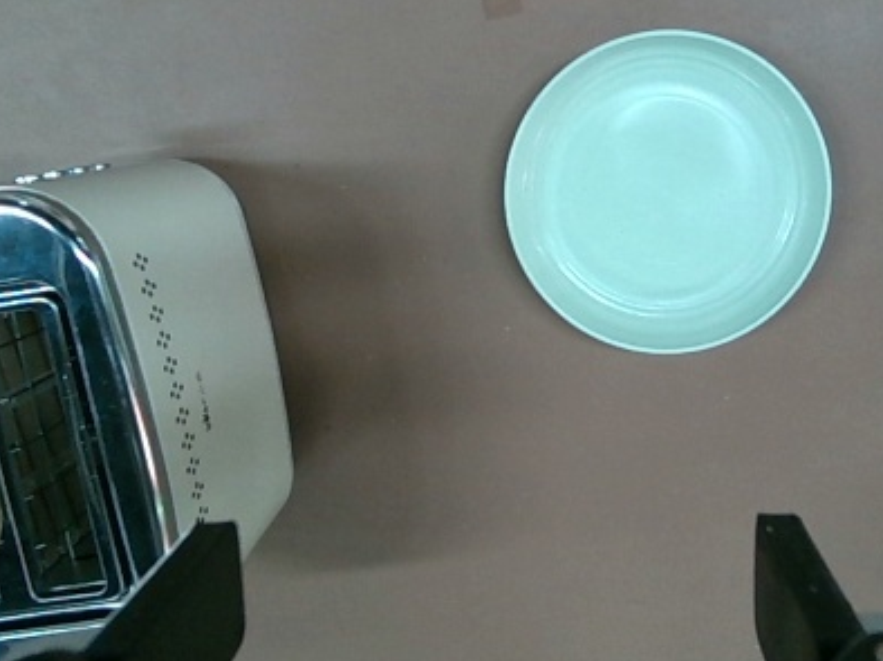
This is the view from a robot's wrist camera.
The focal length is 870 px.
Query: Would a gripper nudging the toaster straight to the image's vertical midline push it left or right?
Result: right
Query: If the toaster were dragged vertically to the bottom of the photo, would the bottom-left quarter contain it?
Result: yes
